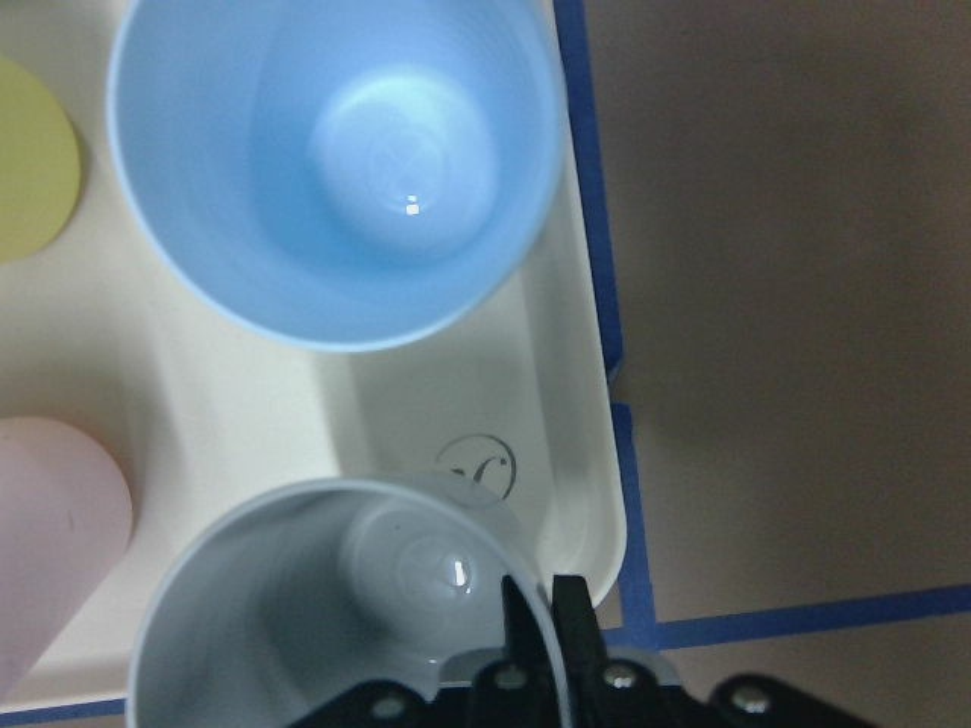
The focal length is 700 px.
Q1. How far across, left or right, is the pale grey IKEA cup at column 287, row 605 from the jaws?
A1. 64 millimetres to the left

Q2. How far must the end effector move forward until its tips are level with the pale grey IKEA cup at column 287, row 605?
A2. 18 millimetres

